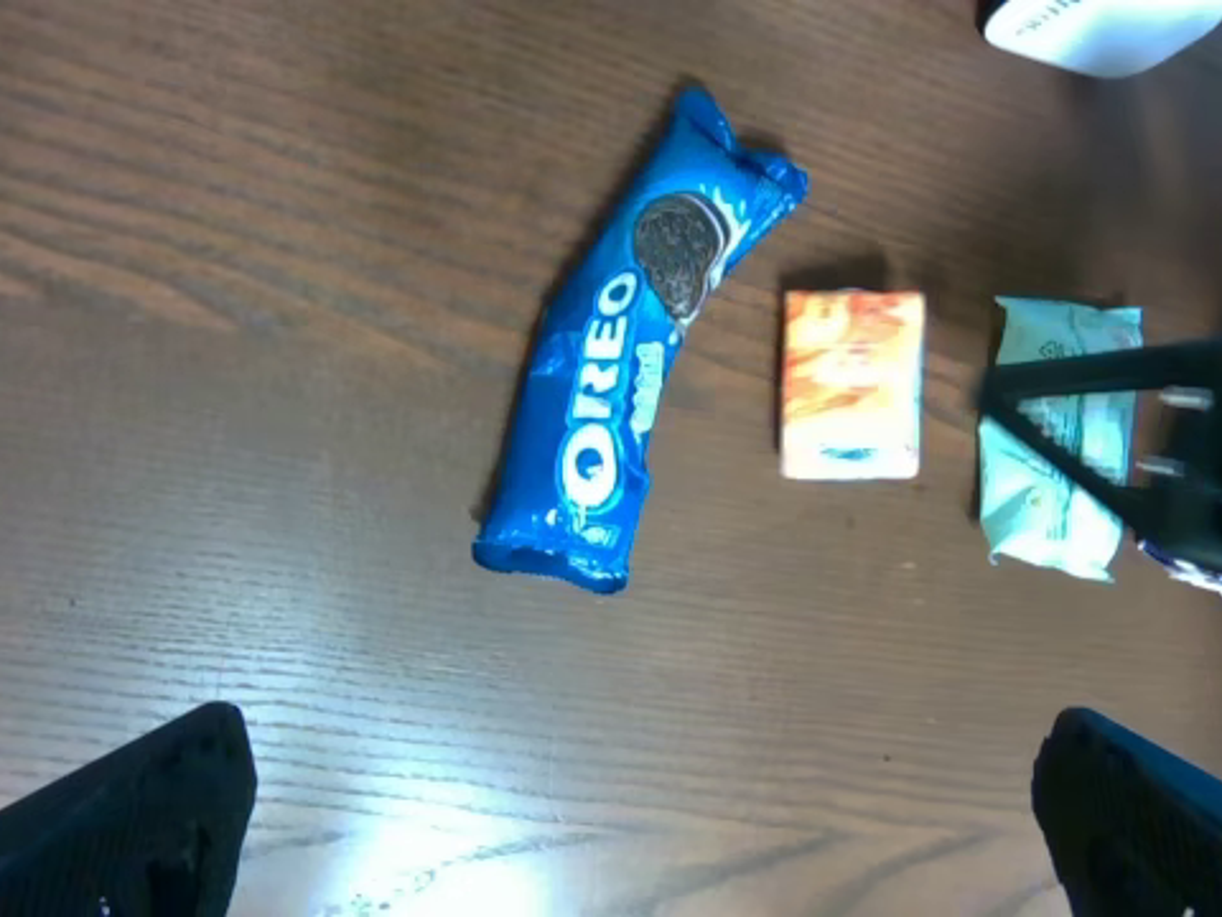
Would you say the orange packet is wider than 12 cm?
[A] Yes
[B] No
B

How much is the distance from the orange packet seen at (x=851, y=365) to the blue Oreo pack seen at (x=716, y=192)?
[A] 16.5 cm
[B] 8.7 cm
B

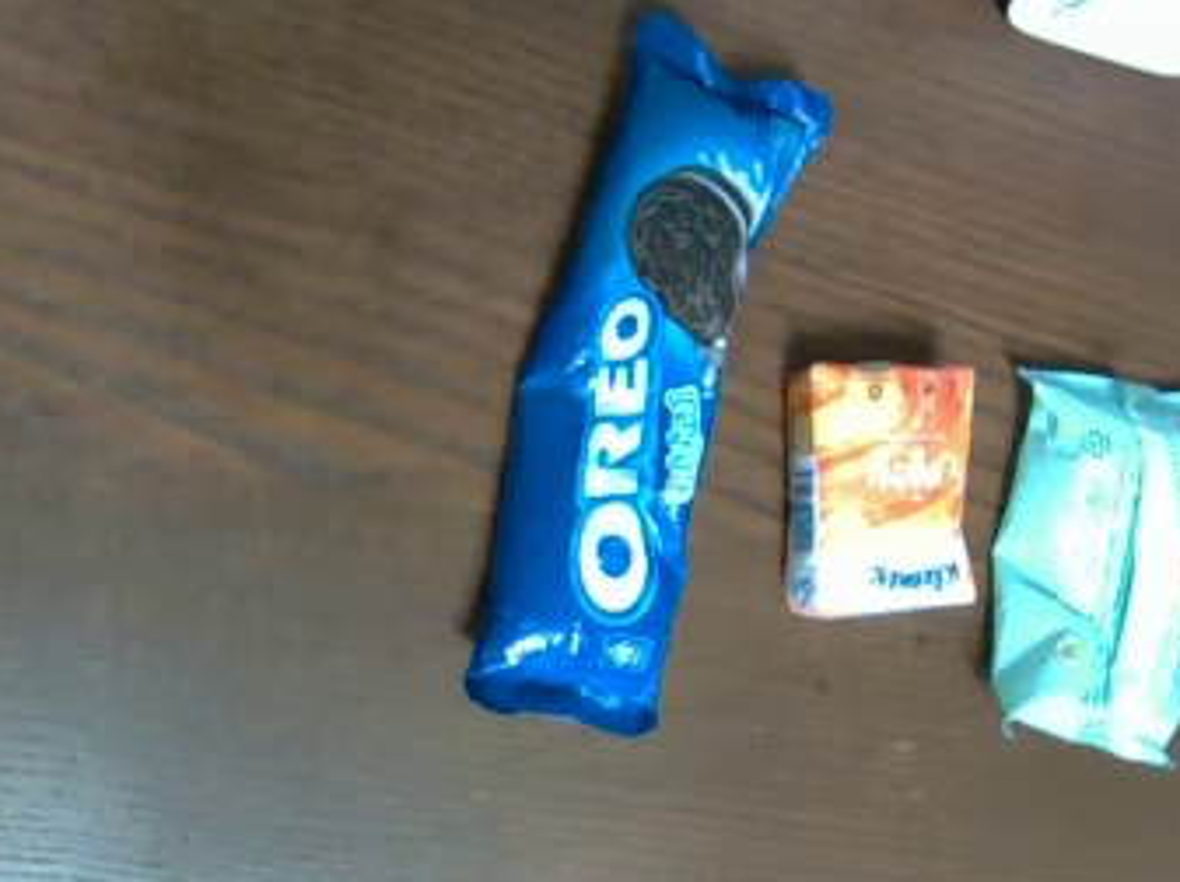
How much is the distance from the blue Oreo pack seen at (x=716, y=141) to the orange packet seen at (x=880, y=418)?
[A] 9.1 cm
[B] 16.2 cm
A

